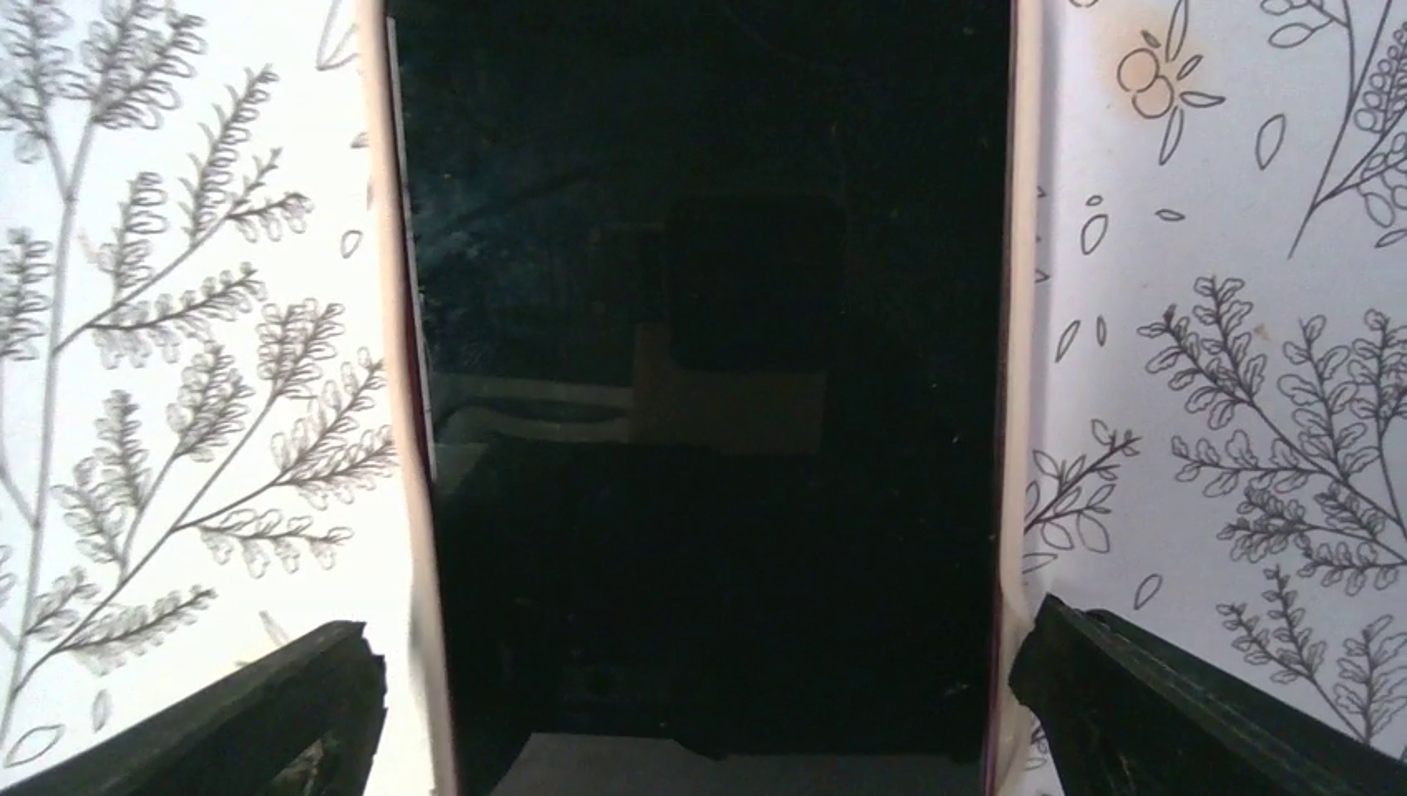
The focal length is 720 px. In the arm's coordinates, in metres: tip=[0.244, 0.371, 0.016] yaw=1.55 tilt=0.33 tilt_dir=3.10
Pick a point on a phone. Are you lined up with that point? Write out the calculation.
Phone: at (705, 332)
Spot straight below the gripper: (721, 635)
Error right in the picture ≈ -0.001 m
Error up in the picture ≈ 0.043 m
Picture right, in the arm's axes = (cos(yaw), sin(yaw)) = (cos(1.55), sin(1.55)) = (0.021, 1.000)
Picture up, in the arm's axes = (-sin(yaw), cos(yaw)) = (-1.000, 0.021)
Move = error right × picture right + error up × picture up = -0.001 × (0.021, 1.000) + 0.043 × (-1.000, 0.021) = (-0.043, 0.000) m
Goal = tip + move = (0.244, 0.371) + (-0.043, 0.000) = (0.201, 0.371) m
Length of the move = √((-0.043)² + 0.000²) = 0.043 m
Lined up (within 0.02 m)? 0.043 ≥ 0.02, so no
